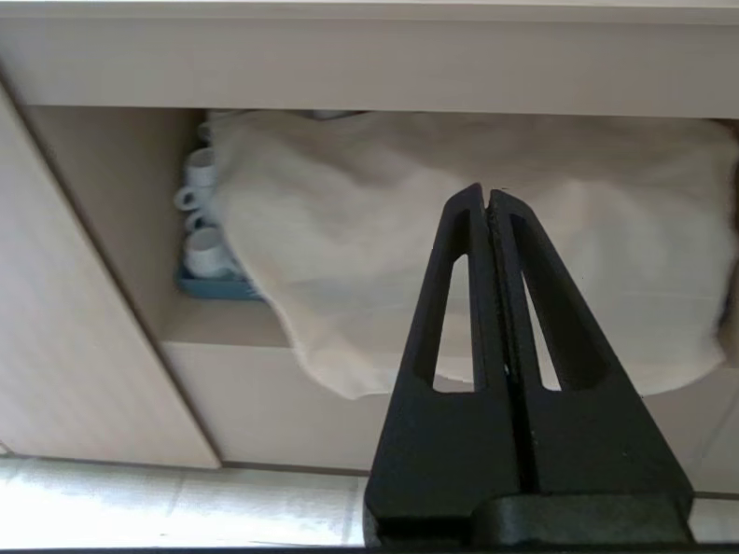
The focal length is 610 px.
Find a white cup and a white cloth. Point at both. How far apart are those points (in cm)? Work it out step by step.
White cup: pixel (206, 253), depth ~ 85.9 cm
White cloth: pixel (335, 187), depth ~ 80.3 cm
Offset in the image plane ~ 21.2 cm
Depth offset = 85.9 - 80.3 = 5.6 cm
Straight-line distance = sqrt(offset in the image plane**2 + depth offset**2) = sqrt(21.2**2 + 5.6**2) = 21.9 cm
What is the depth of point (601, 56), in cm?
49.8
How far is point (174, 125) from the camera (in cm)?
86.6
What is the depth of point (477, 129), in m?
0.813
